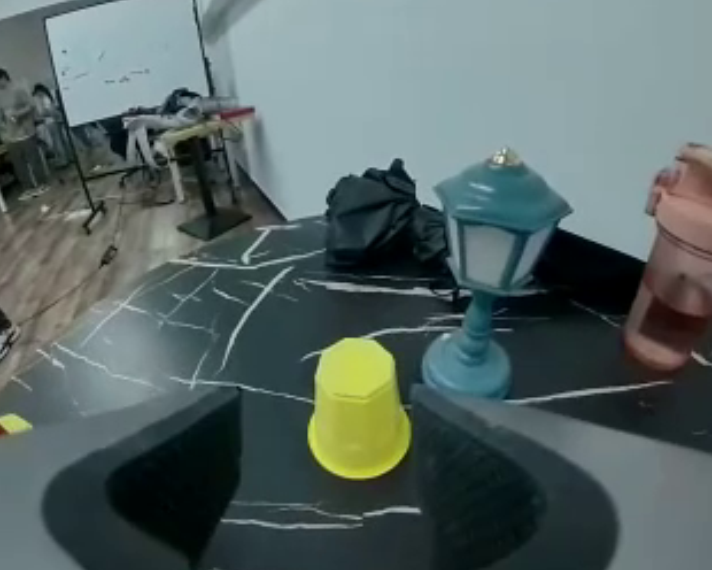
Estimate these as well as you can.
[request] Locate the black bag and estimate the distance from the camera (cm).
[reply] (x=382, y=214), 42.6 centimetres
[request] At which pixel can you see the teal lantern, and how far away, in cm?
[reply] (x=494, y=274), 20.3 centimetres
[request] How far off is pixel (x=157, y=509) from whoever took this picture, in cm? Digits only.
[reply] 6.3
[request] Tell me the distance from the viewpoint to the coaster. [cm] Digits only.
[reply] coaster not found
